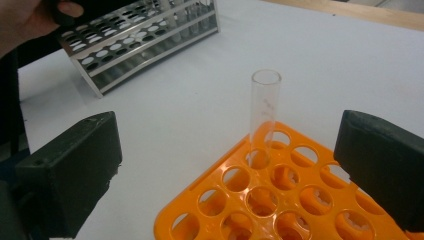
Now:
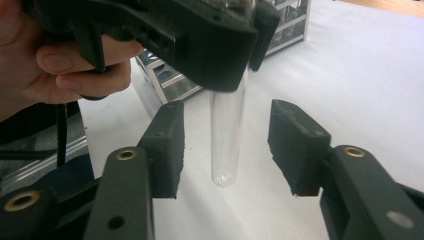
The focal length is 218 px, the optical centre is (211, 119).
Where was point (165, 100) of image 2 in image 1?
[96, 88]
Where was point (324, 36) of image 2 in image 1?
[235, 27]
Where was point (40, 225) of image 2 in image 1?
on the gripper
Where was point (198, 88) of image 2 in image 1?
[126, 76]
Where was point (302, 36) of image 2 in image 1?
[216, 28]
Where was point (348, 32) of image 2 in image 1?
[254, 23]
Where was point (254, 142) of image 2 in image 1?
[167, 112]
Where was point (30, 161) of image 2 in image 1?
out of view
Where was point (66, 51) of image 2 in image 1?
out of view
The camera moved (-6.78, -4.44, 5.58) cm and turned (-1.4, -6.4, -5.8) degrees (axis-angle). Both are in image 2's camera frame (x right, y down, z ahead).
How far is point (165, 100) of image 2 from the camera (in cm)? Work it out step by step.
Match in image 1: (96, 88)
Lens distortion: small
Corrected for the turn = (96, 88) rotated by (1.4, 6.4, 5.8) degrees = (129, 74)
Parallax in x = 129 - 165 = -36 px
Pixels from centre = 129 - 211 = -82 px
Depth = (focal length * move right - pixels from centre * move ahead) / parallax = (218 * (-6.78) - (-82) * 5.58) / (-36) = (-1478.04 - (-457.56)) / (-36) = -1020.48 / (-36) = 28.3 cm
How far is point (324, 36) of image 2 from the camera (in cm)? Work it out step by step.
Match in image 1: (235, 27)
Lens distortion: small
Corrected for the turn = (235, 27) rotated by (1.4, 6.4, 5.8) degrees = (270, 23)
Parallax in x = 270 - 324 = -54 px
Pixels from centre = 270 - 211 = 59 px
Depth = (focal length * move right - pixels from centre * move ahead) / parallax = (218 * (-6.78) - 59 * 5.58) / (-54) = (-1478.04 - 329.22) / (-54) = -1807.26 / (-54) = 33.5 cm
